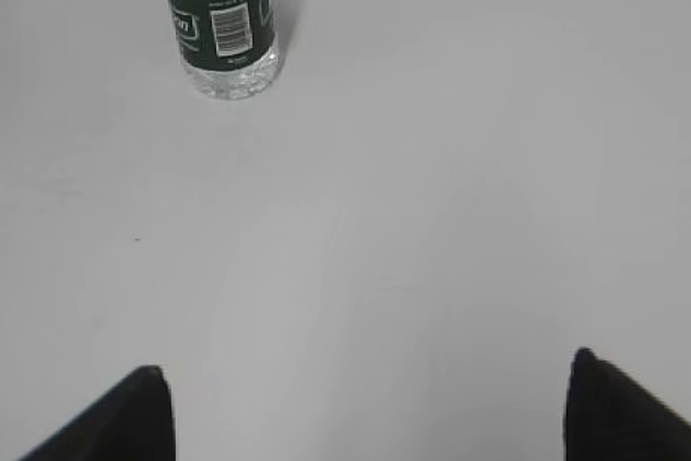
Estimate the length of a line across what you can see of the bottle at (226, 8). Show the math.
Physical span ≈ 5.5 cm
Edge pixels: (172, 14), (270, 4)
Span in the image = sqrt((270 - 172)^2 + (14 - 4)^2) = 99 px
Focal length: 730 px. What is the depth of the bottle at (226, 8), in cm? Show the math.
Distance from the camera = focal length * physical span / span in the image = 730 * 5.5 / 99 = 40.6 cm
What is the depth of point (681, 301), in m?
0.384
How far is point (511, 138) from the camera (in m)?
0.447
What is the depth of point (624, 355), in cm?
36.6
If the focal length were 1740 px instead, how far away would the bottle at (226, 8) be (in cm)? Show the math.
Distance from the camera = focal length * physical span / span in the image = 1740 * 5.5 / 99 = 96.7 cm
